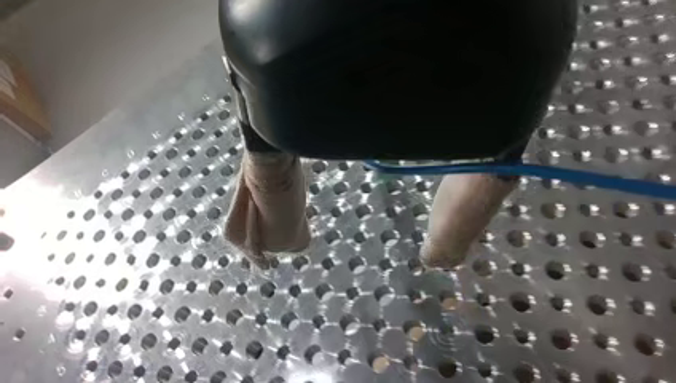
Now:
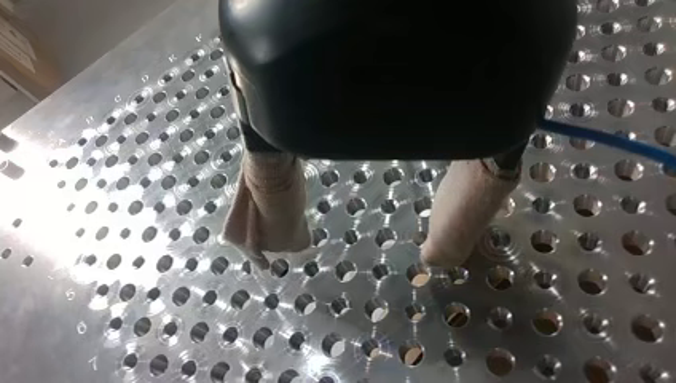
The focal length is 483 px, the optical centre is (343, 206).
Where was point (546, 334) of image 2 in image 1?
out of view
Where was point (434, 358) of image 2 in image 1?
out of view
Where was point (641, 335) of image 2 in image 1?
out of view
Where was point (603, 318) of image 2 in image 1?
out of view
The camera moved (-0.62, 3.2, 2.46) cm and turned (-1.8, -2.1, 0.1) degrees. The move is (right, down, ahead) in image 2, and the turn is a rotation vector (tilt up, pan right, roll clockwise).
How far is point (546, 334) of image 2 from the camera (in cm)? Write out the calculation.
Match in image 1: out of view, so can't triangulate
Estimated depth ~ 15.3 cm
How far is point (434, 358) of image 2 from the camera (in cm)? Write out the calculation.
Match in image 1: out of view, so can't triangulate
Estimated depth ~ 15.9 cm
